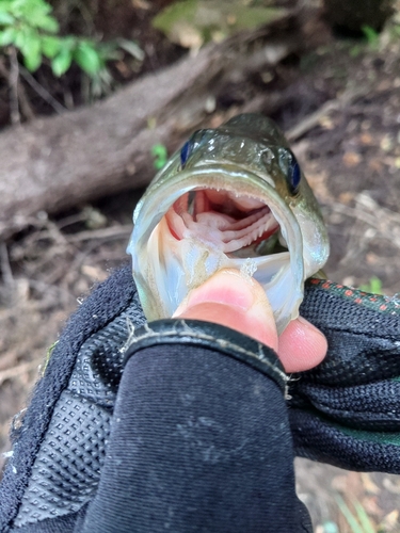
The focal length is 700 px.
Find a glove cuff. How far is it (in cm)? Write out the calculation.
Location: (208, 340)
Edges: (131, 329), (278, 359)
Size in pixels = sqrt((278 - 131)**2 + (359 - 329)**2) = 150 px
True size ~ 3.2 cm
Depth = focal length * true size / size in pixels = 700 * 3.2 / 150 = 14.9 cm
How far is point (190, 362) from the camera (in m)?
0.148
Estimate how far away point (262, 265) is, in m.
0.194
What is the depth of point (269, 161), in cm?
21.1
